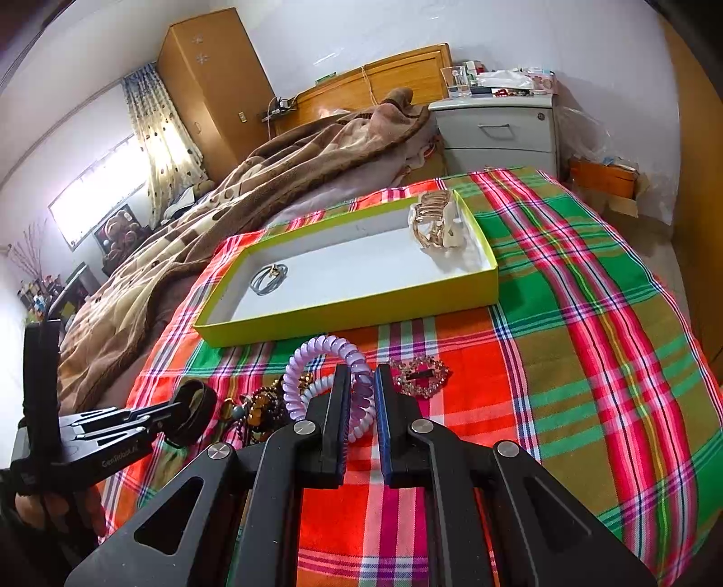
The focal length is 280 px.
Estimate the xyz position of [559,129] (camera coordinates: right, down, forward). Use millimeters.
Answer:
(715, -623, 650)

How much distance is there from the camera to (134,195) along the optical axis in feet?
5.598

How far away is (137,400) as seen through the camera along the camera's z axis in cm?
24.0

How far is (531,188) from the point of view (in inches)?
11.26

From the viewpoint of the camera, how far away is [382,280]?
24.9cm

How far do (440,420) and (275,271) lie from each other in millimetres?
247

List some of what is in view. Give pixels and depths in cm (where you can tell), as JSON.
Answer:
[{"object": "bed", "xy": [586, 289], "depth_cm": 16.2}, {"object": "tall wardrobe", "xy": [202, 81]}, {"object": "bright curtained window", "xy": [98, 189]}, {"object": "wooden headboard", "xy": [389, 77], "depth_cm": 102.1}, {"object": "grey nightstand", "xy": [497, 131], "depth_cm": 63.8}]

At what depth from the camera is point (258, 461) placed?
68mm

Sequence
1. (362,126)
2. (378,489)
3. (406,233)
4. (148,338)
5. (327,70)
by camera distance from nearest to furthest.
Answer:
(378,489) < (406,233) < (148,338) < (362,126) < (327,70)

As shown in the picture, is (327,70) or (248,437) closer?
(248,437)

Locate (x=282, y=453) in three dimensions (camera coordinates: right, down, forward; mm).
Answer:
(-21, 40, 65)

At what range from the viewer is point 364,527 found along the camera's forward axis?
0.110 metres

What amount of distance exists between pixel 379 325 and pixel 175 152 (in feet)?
8.935

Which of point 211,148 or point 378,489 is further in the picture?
point 211,148

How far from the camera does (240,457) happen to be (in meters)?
0.068

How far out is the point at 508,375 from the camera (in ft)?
0.481

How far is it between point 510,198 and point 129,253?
2.240 m

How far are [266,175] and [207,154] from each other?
1510 mm
